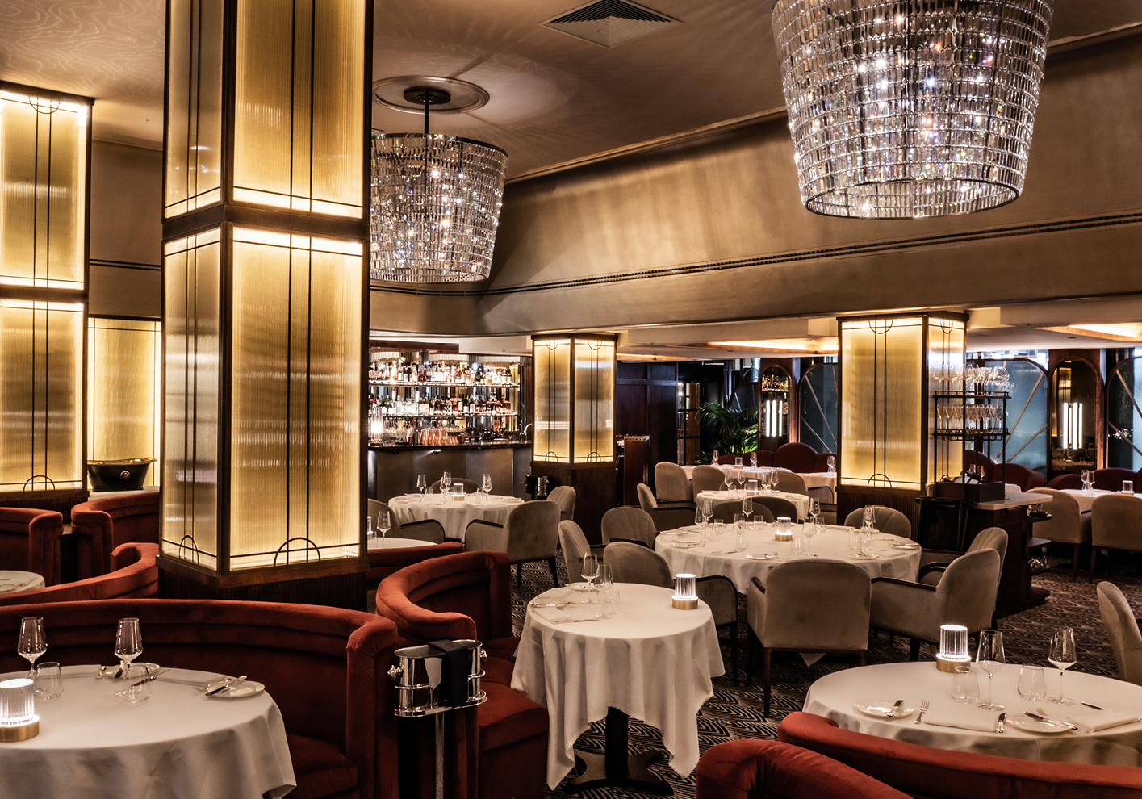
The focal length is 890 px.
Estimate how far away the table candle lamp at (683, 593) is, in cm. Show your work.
Opposite edges: (685, 573), (685, 609)
Real size ≈ 19.1 cm
Apparent size = 609 - 573 = 36 px
Depth = focal length * real size / apparent size = 890 * 19.1 / 36 = 472.2 cm
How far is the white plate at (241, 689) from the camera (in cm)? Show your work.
Opposite edges: (210, 694), (264, 689)
Real size ≈ 18.1 cm
Apparent size = sqrt((264 - 210)^2 + (694 - 689)^2) = 54 px
Depth = focal length * real size / apparent size = 890 * 18.1 / 54 = 298.3 cm
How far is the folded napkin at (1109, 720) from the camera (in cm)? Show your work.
Opposite edges: (1069, 720), (1141, 720)
Real size ≈ 24.4 cm
Apparent size = 1141 - 1069 = 72 px
Depth = focal length * real size / apparent size = 890 * 24.4 / 72 = 301.6 cm
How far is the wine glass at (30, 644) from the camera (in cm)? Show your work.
Opposite edges: (33, 616), (33, 680)
Real size ≈ 21.3 cm
Apparent size = 680 - 616 = 64 px
Depth = focal length * real size / apparent size = 890 * 21.3 / 64 = 296.2 cm
